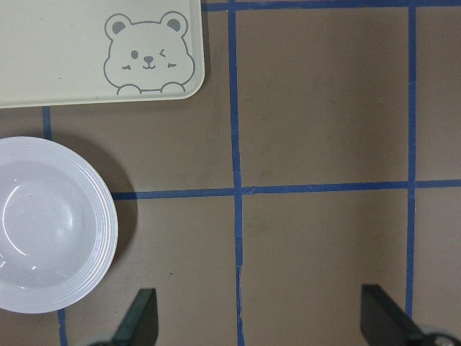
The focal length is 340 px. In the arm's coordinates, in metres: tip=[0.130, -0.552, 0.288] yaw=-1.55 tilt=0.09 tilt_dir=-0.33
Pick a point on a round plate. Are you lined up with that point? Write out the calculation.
Round plate: pixel (58, 214)
Where the gripper would land: (234, 210)
Offset right in the picture ~ -0.235 m
Offset up in the picture ~ 0.002 m
Picture right, in the arm's axes = (cos(yaw), sin(yaw)) = (cos(-1.55), sin(-1.55)) = (0.021, -1.000)
Picture up, in the arm's axes = (-sin(yaw), cos(yaw)) = (1.000, 0.021)
Move = offset right * picture right + offset up * picture up = -0.235 * (0.021, -1.000) + 0.002 * (1.000, 0.021) = (-0.003, 0.235) m
Target = tip + move = (0.130, -0.552) + (-0.003, 0.235) = (0.127, -0.317) m
Length of the move = sqrt((-0.003)**2 + 0.235**2) = 0.235 m
Lined up (within 0.02 m)? 0.235 >= 0.02, so no
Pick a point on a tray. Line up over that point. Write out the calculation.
Tray: pixel (69, 52)
Where the gripper would land: (234, 210)
Offset right in the picture ~ -0.208 m
Offset up in the picture ~ 0.211 m
Picture right, in the arm's axes = (cos(yaw), sin(yaw)) = (cos(-1.55), sin(-1.55)) = (0.021, -1.000)
Picture up, in the arm's axes = (-sin(yaw), cos(yaw)) = (1.000, 0.021)
Move = offset right * picture right + offset up * picture up = -0.208 * (0.021, -1.000) + 0.211 * (1.000, 0.021) = (0.207, 0.212) m
Target = tip + move = (0.130, -0.552) + (0.207, 0.212) = (0.337, -0.340) m
Length of the move = sqrt(0.207**2 + 0.212**2) = 0.296 m
Lined up to begin with (within 0.02 m)? 0.296 >= 0.02, so no
